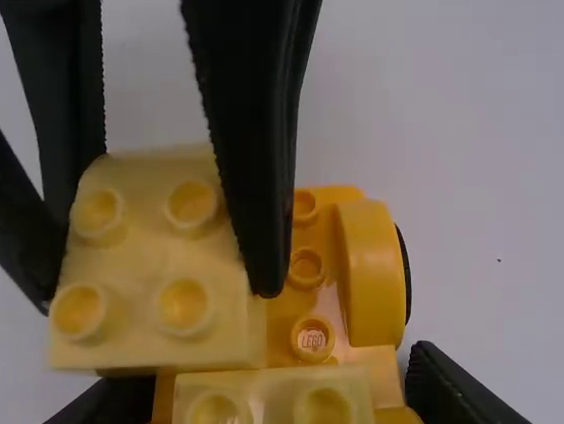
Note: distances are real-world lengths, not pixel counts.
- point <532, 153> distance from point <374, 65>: 6 centimeters
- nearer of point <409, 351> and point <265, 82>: point <265, 82>
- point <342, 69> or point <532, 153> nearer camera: point <532, 153>
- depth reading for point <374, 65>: 15 centimeters
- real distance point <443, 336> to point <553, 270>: 4 centimeters
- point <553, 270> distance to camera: 11 centimeters
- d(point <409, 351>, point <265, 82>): 8 centimeters
